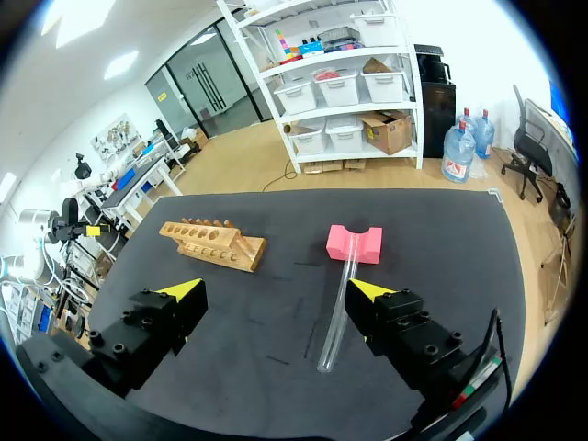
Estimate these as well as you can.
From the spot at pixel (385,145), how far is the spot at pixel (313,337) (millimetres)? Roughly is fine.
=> 1480 mm
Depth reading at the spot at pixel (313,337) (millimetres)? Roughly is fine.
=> 225 mm
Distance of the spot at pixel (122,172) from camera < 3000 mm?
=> yes
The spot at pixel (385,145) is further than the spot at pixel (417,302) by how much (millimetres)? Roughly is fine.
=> 1226 mm
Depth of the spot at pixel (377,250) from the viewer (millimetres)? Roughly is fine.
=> 240 mm
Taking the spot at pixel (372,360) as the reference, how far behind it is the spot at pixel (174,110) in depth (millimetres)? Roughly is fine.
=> 3553 mm
